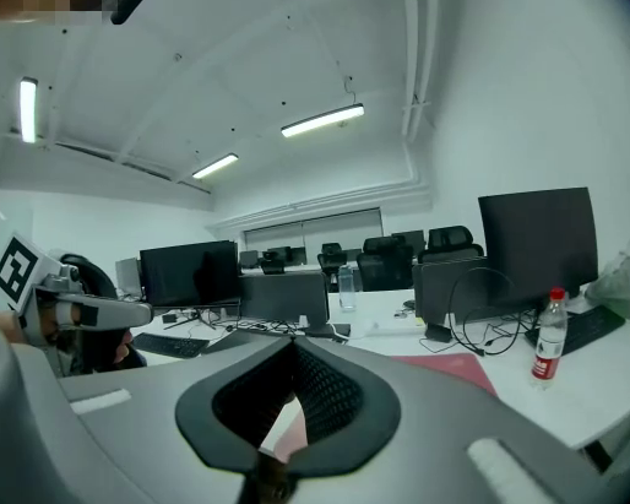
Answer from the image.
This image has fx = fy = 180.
What's the spatial distance between the spot at pixel (293, 114) and the spot at pixel (204, 196)?
Options: 3.62m | 2.26m | 9.28m | 5.79m
3.62m
Please report the distance between the lens and the spot at pixel (347, 91).
Options: 4.10m | 7.83m | 2.15m
2.15m
Please estimate how far the spot at pixel (347, 91) lies from the spot at pixel (392, 309).
Options: 0.78m | 2.88m | 1.50m
2.88m
Tell me whether the spot at pixel (204, 196) is closer to the camera than the spot at pixel (331, 305).
Options: Yes | No
No
Which of the two, the spot at pixel (226, 282) or the spot at pixel (293, 114), is further from the camera?
Options: the spot at pixel (293, 114) | the spot at pixel (226, 282)
the spot at pixel (293, 114)
How much distance separates the camera from the spot at pixel (392, 309)?
Options: 5.89m | 0.94m | 3.19m | 1.73m
0.94m
More than 2m between the camera and the spot at pixel (288, 174)?
Options: No | Yes
Yes
